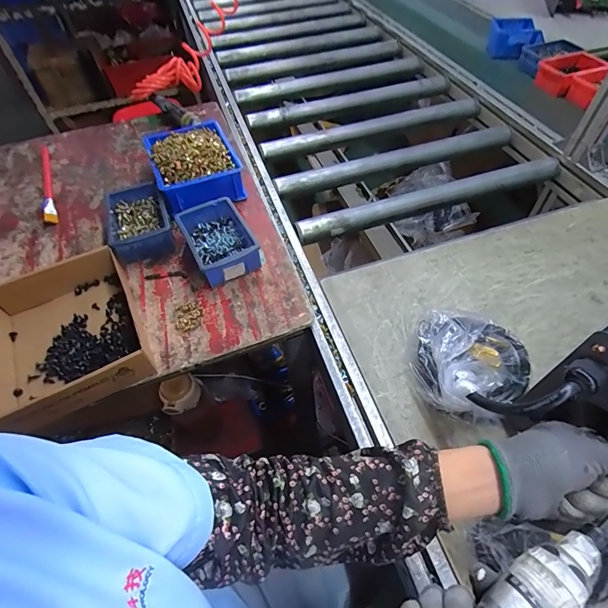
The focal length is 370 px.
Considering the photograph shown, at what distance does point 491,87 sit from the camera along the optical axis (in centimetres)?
97.3

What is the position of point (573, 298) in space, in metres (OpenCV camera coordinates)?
(0.410, -0.008, 0.554)

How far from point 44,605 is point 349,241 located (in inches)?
44.76

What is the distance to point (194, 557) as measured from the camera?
27.2cm

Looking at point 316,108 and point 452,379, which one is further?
point 316,108

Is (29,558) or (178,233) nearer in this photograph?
(29,558)

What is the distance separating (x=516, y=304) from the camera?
0.556 meters

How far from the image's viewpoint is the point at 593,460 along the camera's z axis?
282 mm

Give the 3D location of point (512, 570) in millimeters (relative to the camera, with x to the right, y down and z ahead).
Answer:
(151, 192, 264)

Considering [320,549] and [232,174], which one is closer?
[320,549]

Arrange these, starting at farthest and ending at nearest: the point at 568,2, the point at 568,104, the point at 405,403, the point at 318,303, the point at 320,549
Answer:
the point at 568,2
the point at 568,104
the point at 318,303
the point at 405,403
the point at 320,549

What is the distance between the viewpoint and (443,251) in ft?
2.052

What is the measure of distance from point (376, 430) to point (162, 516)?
0.278 meters

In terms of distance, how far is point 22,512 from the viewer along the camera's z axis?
17.3 cm

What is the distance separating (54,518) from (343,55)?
4.633 feet

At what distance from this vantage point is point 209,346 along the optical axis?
20.24 inches

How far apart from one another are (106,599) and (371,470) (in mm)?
206

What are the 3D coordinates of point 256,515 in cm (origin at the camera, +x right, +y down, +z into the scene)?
(-3.9, 17.7, 31.1)

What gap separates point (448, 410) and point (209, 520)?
0.959ft

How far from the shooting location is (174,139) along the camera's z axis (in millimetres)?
692

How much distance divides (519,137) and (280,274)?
2.377 feet

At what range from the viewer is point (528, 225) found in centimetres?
65.5

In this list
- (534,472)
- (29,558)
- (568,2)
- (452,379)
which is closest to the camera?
(29,558)
